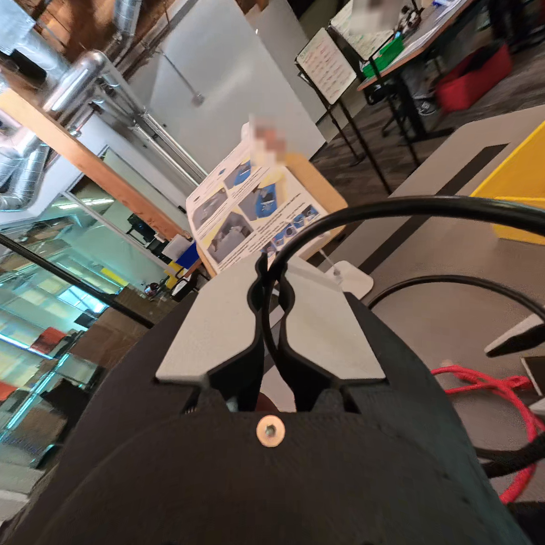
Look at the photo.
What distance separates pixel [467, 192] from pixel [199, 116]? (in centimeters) 447.2 centimeters.
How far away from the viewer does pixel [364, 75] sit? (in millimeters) 2241 millimeters.
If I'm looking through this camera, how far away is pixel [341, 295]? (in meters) 0.092 meters.
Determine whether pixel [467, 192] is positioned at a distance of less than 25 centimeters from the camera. No.
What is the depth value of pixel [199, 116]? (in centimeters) 385.0 centimeters.
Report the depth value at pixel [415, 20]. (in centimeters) 207.6 centimeters.
